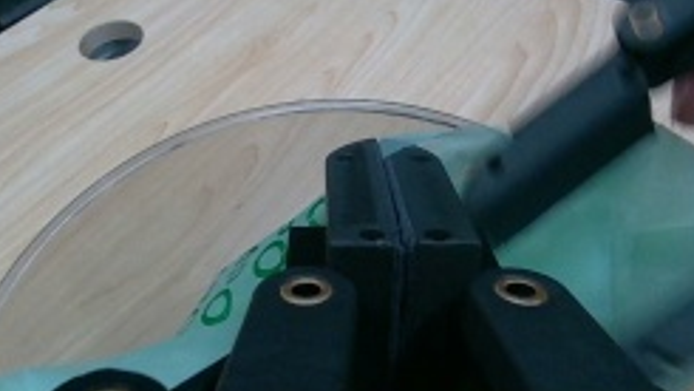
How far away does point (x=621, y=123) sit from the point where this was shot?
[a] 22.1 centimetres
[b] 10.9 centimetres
b
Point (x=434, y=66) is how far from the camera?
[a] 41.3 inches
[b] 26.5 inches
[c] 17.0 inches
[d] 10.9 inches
c
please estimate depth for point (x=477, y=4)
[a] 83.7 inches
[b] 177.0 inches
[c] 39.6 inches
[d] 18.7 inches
d
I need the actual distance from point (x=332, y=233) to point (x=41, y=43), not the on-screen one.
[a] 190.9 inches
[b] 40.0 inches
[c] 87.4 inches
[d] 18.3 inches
d
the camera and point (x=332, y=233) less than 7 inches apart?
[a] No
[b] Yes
b
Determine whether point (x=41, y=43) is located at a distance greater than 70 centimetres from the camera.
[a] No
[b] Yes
a
